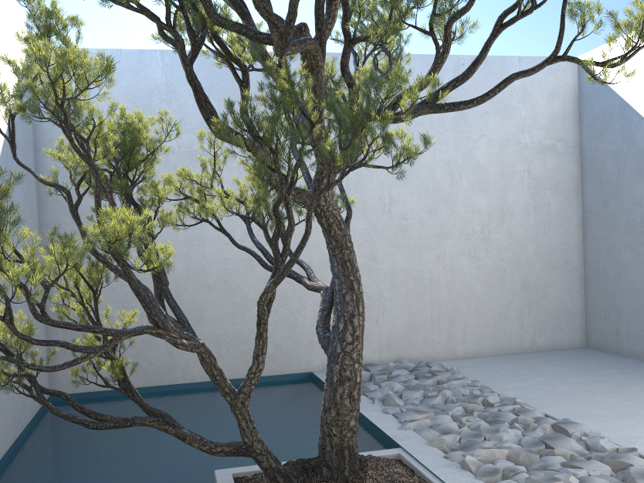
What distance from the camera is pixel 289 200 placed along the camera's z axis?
96.0 inches

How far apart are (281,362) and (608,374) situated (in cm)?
263

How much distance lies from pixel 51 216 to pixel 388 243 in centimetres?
282

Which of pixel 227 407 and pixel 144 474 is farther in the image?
pixel 227 407

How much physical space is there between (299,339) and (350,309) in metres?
3.02

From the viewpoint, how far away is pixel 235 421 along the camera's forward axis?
453 cm

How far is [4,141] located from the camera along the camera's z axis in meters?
4.37

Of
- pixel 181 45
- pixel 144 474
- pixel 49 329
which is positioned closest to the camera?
pixel 181 45

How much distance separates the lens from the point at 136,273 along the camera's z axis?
5588mm

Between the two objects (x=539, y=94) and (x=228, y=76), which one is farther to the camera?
(x=539, y=94)

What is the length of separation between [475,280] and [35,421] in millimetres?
3850

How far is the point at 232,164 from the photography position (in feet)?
18.9

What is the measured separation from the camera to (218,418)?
464cm

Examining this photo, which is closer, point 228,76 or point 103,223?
point 103,223

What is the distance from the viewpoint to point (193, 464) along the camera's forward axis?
144 inches

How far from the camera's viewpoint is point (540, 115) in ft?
21.1

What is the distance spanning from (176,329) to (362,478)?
1030mm

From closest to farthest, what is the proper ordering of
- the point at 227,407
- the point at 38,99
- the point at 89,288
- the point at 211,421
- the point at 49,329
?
1. the point at 38,99
2. the point at 89,288
3. the point at 211,421
4. the point at 227,407
5. the point at 49,329

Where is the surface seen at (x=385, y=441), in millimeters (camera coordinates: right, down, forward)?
(370, 1162, 3924)

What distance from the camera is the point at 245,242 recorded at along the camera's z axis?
19.0 feet

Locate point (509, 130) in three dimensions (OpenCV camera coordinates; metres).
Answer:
(1.73, -1.02, 6.35)

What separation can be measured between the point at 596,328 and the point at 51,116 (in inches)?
217

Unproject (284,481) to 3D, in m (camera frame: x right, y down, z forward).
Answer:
(-0.16, 1.02, 2.87)
